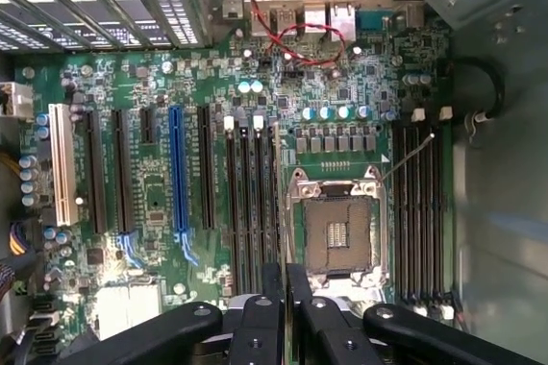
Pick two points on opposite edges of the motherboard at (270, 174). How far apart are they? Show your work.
True size: about 31.9 cm
Endpoints: (22, 198), (449, 157)
Size in pixels = sqrt((449 - 22)^2 + (198 - 157)^2) = 429 px
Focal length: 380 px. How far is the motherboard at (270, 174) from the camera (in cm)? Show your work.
Depth = focal length * true size / size in pixels = 380 * 31.9 / 429 = 28.3 cm
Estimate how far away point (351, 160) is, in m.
0.287
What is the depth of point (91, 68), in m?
0.276
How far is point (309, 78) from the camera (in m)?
0.283
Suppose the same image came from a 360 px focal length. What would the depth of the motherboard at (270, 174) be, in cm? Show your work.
Depth = focal length * true size / size in pixels = 360 * 31.9 / 429 = 26.8 cm
